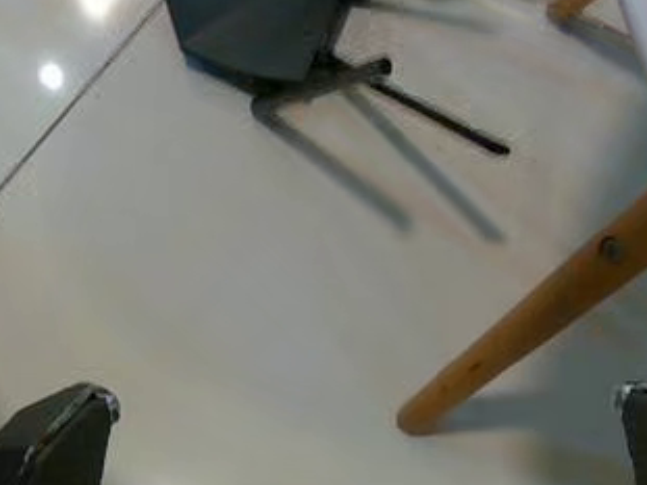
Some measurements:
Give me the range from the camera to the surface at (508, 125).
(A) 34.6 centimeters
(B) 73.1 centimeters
B
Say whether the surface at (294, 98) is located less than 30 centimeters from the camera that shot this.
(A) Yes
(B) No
B
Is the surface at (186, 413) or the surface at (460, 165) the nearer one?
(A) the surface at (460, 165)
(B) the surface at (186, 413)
B
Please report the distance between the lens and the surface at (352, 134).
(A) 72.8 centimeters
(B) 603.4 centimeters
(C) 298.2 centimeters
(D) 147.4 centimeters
A
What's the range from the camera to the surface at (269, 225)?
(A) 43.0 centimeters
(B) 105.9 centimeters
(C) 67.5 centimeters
C
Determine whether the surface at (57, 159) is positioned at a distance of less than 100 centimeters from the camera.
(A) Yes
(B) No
A
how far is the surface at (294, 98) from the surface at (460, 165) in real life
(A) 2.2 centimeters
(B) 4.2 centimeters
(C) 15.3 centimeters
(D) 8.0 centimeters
C
